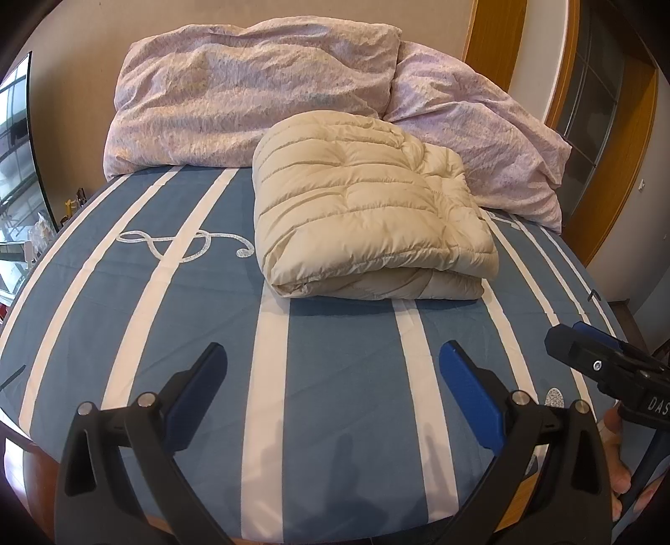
What depth does the camera see the spot at pixel [387, 361] at?
(A) 21.3 cm (B) 6.1 cm (C) 11.4 cm
A
Pick the nearer of the spot at pixel [361, 452] and the spot at pixel [175, 345].
(A) the spot at pixel [361, 452] (B) the spot at pixel [175, 345]
A
Compared with the spot at pixel [413, 277], is the spot at pixel [483, 178] farther from the camera?
(A) No (B) Yes
B
Find the distance between the spot at pixel [446, 390] and the camera.
(A) 19.7 cm (B) 37.2 cm
A
How far is the spot at pixel [387, 361] from the spot at pixel [413, 277]?
(A) 21.4 cm (B) 13.6 cm (C) 8.6 cm (D) 5.4 cm
C
What's the depth of the spot at pixel [332, 292] in this frame?
(A) 15.4 cm (B) 23.8 cm
B
Let me check the distance from the spot at pixel [446, 390] to the spot at pixel [175, 345].
(A) 7.5 cm (B) 24.1 cm (C) 13.5 cm
B
